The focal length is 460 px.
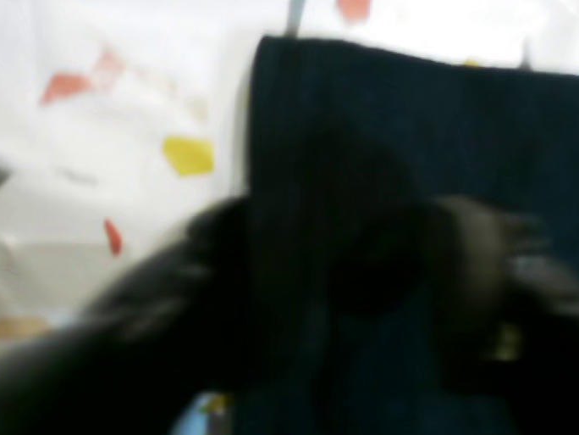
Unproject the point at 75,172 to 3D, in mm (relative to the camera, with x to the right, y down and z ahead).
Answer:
(-49, -10, 116)

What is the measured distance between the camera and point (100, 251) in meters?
0.116

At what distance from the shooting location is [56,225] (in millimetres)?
116

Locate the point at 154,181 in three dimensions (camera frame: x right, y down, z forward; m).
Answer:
(-0.031, -0.008, 0.116)

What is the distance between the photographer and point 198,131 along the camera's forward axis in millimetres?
116

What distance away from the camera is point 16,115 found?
0.116 meters

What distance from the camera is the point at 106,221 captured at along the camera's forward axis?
0.380ft

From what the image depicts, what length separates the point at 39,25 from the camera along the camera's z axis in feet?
0.379

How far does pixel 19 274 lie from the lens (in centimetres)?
11.6

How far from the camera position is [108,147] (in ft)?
0.381

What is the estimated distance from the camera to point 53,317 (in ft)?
0.377

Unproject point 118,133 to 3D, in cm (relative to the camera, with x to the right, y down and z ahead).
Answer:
(-3.9, -1.9, 11.6)
